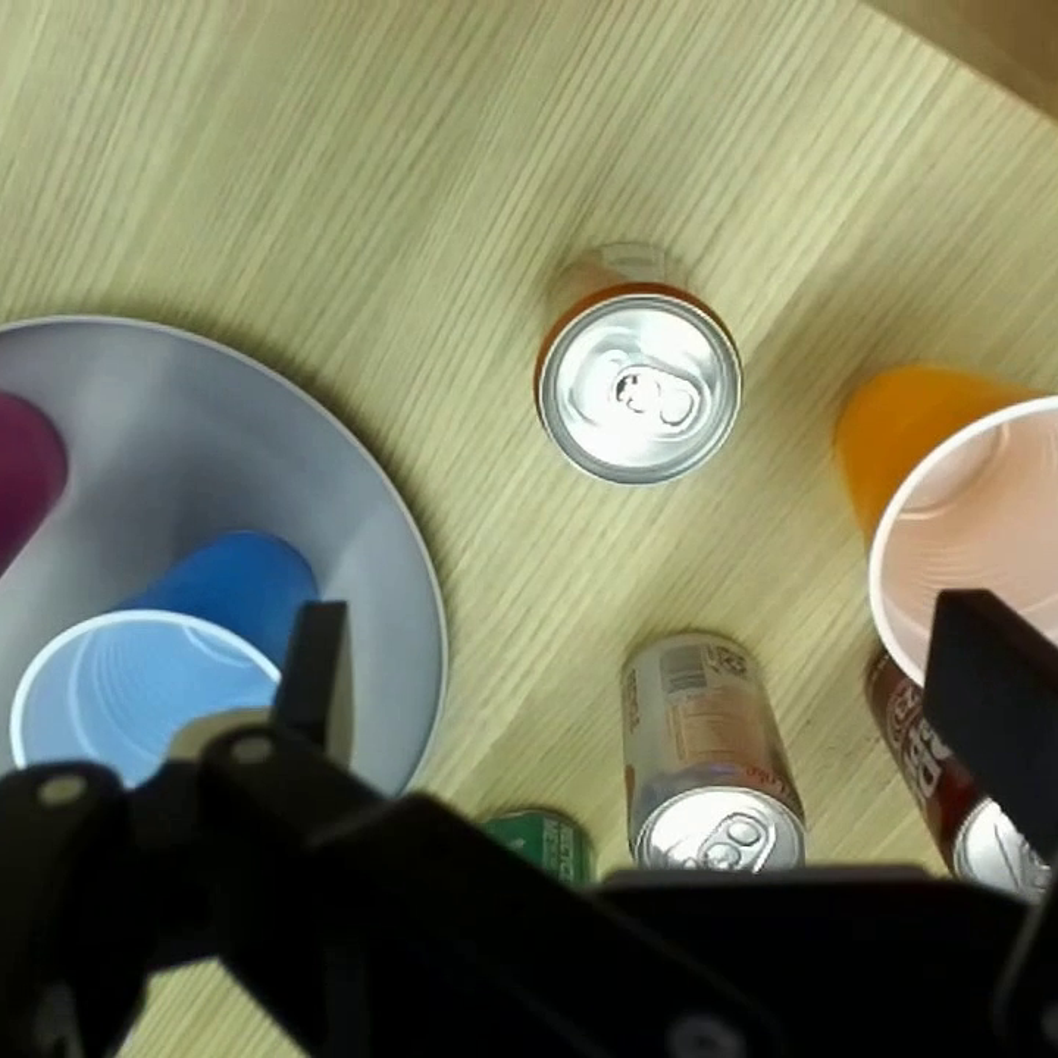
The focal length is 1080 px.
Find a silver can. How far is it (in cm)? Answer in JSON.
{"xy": [710, 742], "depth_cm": 35.4}
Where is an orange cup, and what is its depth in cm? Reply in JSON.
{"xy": [1046, 516], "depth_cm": 35.5}
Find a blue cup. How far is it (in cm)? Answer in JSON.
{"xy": [152, 675], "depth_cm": 40.3}
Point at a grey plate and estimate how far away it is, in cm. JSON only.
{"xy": [196, 425], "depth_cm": 41.8}
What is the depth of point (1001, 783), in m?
0.141
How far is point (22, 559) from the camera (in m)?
0.447
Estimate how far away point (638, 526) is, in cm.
41.6
